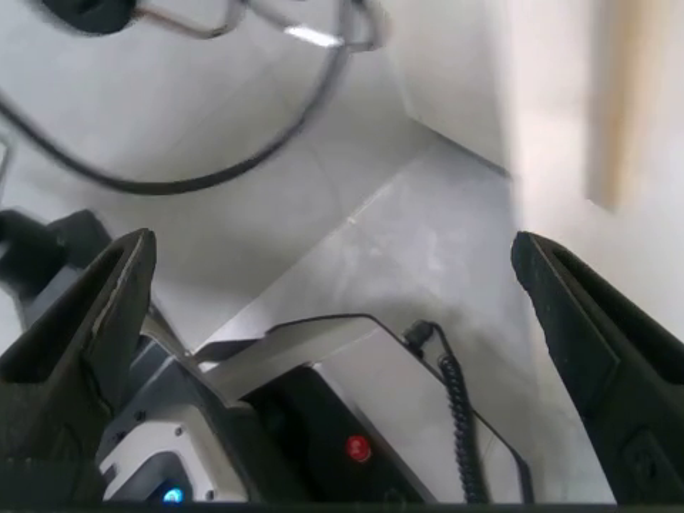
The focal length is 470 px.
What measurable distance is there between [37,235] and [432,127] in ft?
2.280

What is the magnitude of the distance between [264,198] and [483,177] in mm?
405

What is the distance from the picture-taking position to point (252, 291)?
0.982m

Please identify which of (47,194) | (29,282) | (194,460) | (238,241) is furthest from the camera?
(238,241)

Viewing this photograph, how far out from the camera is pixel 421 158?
0.963 metres

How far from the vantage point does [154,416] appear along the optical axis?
0.379 metres

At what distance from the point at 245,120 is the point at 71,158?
0.886 ft

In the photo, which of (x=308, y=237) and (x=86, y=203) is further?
(x=308, y=237)

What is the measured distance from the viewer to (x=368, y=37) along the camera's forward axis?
78.9 centimetres

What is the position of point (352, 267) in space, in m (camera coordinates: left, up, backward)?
(-0.017, -0.020, -0.887)

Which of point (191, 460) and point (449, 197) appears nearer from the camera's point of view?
point (191, 460)

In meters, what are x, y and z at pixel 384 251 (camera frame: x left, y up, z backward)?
(-0.075, 0.009, -0.878)

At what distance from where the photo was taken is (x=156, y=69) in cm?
64.0

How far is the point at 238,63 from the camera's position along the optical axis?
69.9 cm

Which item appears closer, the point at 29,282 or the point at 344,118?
the point at 29,282

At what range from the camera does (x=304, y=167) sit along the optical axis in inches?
34.52

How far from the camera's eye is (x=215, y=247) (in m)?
0.875

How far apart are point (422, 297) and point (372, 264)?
0.391ft

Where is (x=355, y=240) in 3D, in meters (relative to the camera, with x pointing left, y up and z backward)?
(-0.023, 0.031, -0.917)

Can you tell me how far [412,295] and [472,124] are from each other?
0.297m

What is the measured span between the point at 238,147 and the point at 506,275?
1.592 feet

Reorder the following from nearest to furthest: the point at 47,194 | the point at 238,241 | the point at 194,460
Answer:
the point at 194,460 → the point at 47,194 → the point at 238,241

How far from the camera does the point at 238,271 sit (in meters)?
0.943
